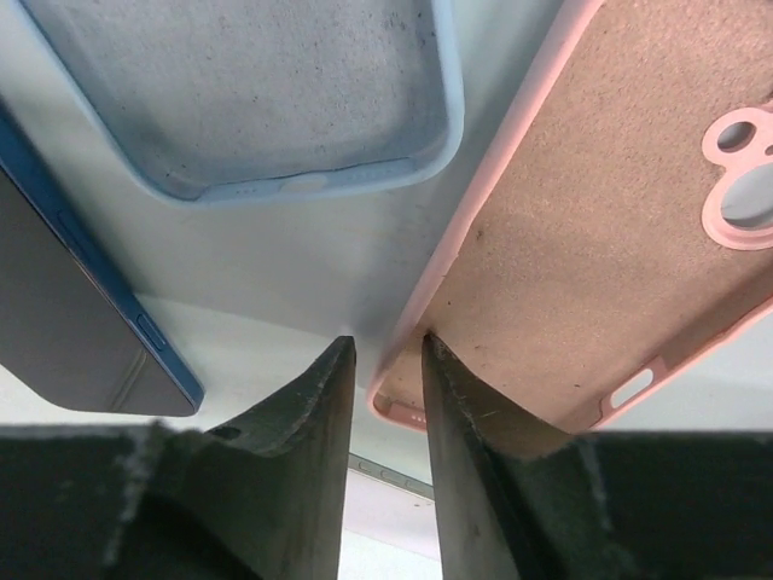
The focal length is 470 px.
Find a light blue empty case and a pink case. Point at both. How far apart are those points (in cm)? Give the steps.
Light blue empty case: pixel (266, 85), depth ≈ 10.2 cm
Pink case: pixel (604, 230), depth ≈ 11.3 cm
Difference across the image ≈ 8.4 cm
Depth difference = 11.3 − 10.2 = 1.1 cm
Straight-line distance = √(difference across the image² + depth difference²) = √(8.4² + 1.1²) = 8.5 cm
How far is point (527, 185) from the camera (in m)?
0.107
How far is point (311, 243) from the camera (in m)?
0.137
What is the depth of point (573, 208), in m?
0.110
